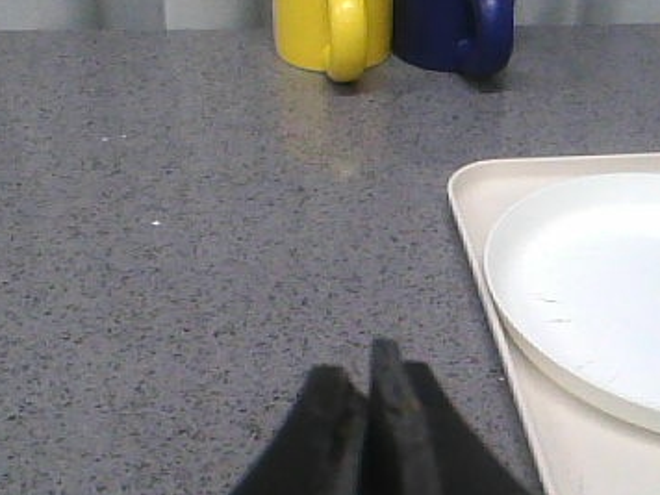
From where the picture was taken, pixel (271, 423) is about 14.3in away.
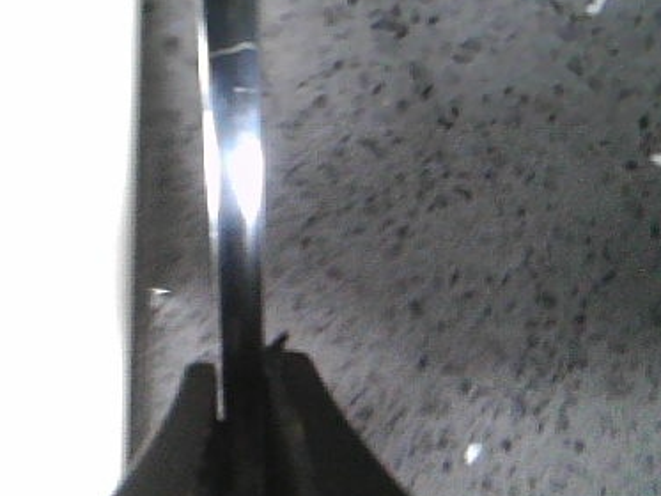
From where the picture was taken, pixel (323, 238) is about 6.7in away.
